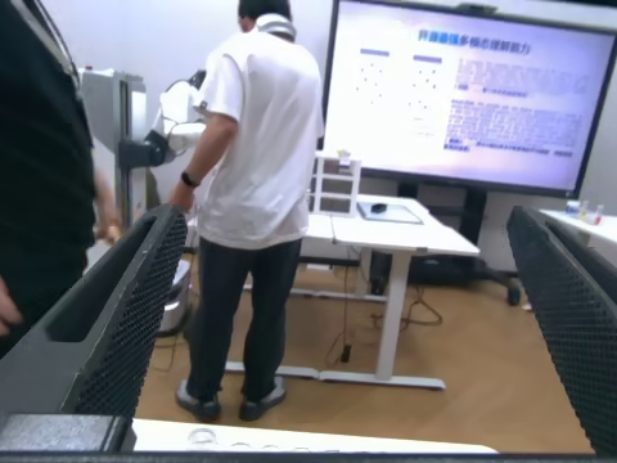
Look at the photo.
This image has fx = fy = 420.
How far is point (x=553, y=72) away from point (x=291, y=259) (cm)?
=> Approximately 237.8cm
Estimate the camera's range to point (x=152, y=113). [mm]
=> Approximately 3162mm
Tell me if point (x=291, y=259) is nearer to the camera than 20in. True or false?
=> False
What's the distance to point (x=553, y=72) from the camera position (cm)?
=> Approximately 273.5cm
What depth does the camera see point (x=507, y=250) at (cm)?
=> Approximately 348.7cm
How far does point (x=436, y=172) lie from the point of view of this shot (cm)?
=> Approximately 292.8cm
